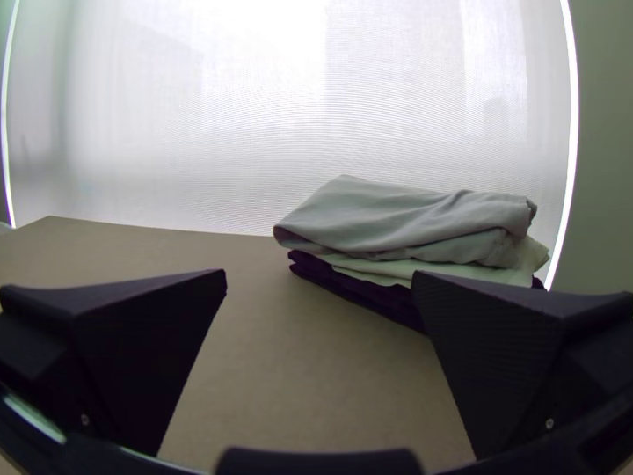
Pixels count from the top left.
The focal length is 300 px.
* **camera depth of the spot at pixel (281, 66):** 21 inches.
* **the spot at pixel (281, 257) observed depth:** 19 inches.
* **distance the spot at pixel (235, 113) to the spot at pixel (240, 148):** 3 inches.
